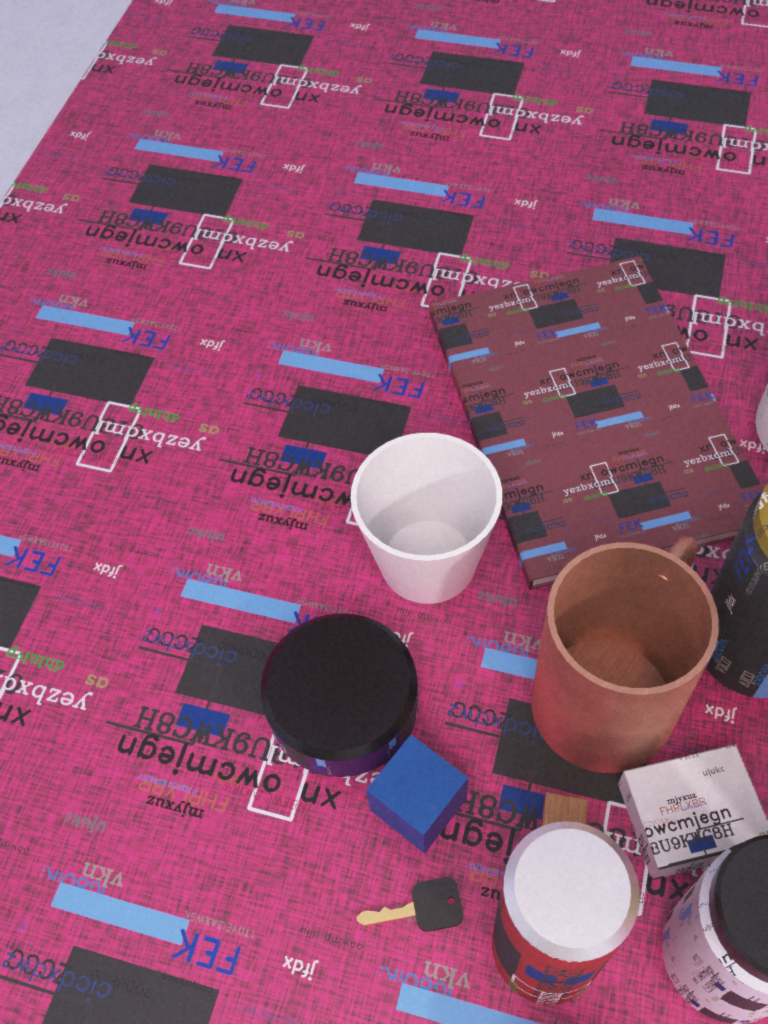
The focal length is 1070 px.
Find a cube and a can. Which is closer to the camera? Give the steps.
Cube: at (417, 793), depth ≈ 53.6 cm
Can: at (562, 911), depth ≈ 41.1 cm
Depths: 41.1 < 53.6
Closer to the camera: can
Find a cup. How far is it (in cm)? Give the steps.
Location: (427, 513)
Edge pixels: (389, 585), (451, 436)
Size in pixels = √((451 − 389)² + (585 − 436)²) = 161 px
Physical size ≈ 9.4 cm
Depth = focal length × physical size / size in pixels = 1070 × 9.4 / 161 = 62.5 cm
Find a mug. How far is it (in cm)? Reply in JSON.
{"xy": [624, 642], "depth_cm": 60.4}
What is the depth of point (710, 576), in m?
0.63
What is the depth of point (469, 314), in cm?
73.3
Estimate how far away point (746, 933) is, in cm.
42.0
